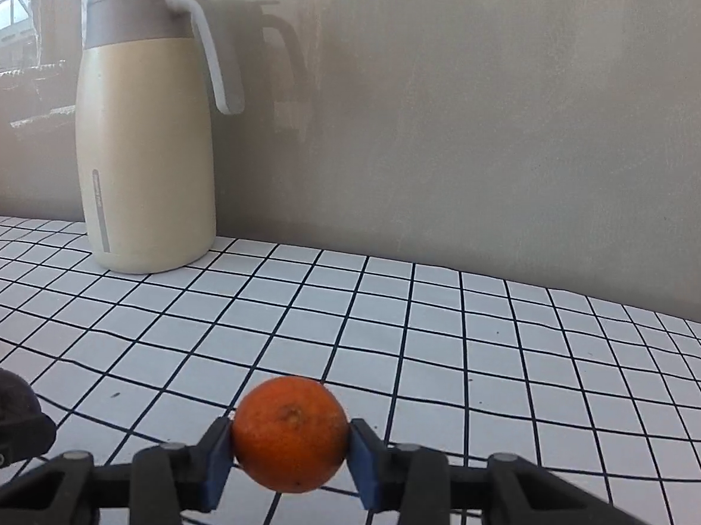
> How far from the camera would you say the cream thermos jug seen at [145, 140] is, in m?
0.335 m.
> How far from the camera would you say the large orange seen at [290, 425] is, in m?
0.119 m.
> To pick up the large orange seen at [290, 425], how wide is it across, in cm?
3.3 cm.
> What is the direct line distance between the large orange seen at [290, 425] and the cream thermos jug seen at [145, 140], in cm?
30.6 cm.
